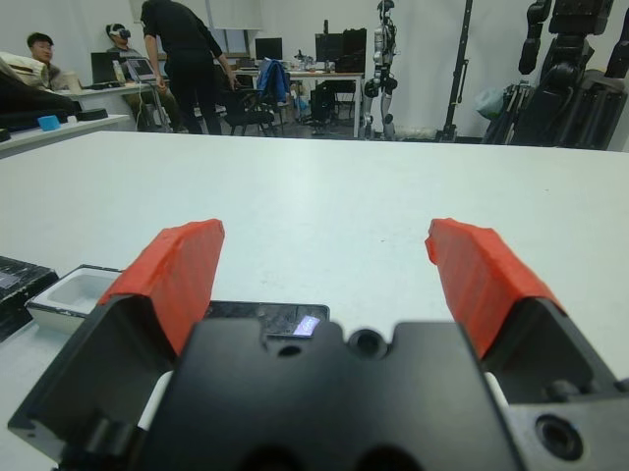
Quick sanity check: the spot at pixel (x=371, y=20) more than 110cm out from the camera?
yes
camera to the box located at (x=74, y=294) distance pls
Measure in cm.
21.2cm
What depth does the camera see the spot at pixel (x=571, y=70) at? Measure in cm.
121.6cm
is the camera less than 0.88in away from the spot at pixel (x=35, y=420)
no
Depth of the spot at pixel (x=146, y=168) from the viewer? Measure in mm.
491mm
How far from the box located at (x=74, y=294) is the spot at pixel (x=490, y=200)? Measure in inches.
16.6in
